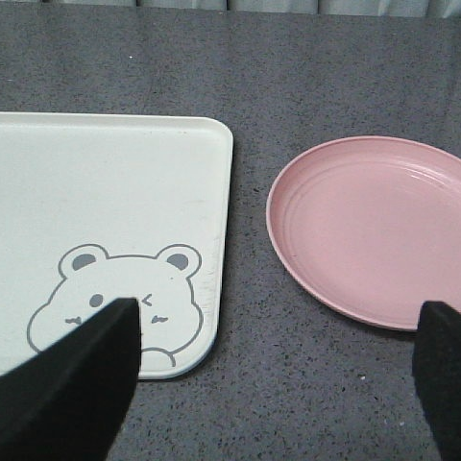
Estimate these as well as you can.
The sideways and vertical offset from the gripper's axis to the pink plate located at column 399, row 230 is 99 mm right and 82 mm down.
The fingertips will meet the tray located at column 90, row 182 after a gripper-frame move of 164 mm left, 53 mm down and 301 mm forward.
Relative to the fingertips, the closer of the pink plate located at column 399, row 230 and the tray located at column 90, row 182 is the pink plate.
